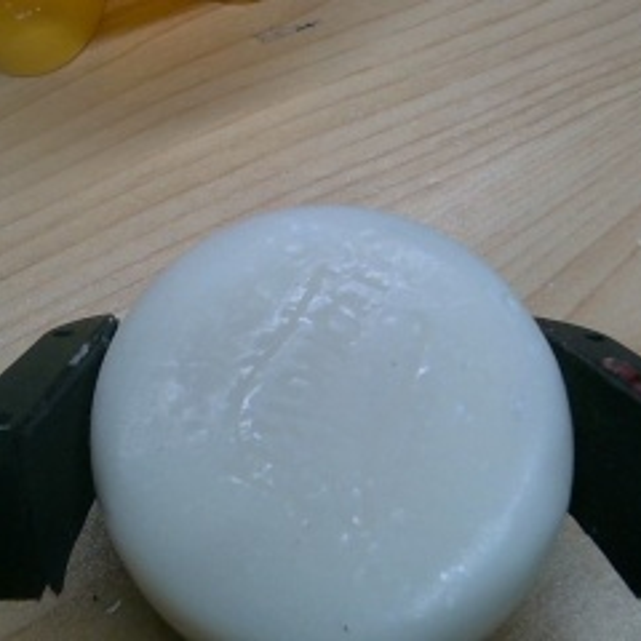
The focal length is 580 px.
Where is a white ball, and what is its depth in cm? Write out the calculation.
Position in the image: (332, 420)
Edge pixels: (94, 424), (567, 424)
Size in pixels = 567 - 94 = 473 px
Real size ≈ 6.0 cm
Distance from the camera = focal length × real size / size in pixels = 580 × 6.0 / 473 = 7.4 cm
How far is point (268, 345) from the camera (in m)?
0.075
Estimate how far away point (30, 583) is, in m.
0.068
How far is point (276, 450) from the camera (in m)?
0.070
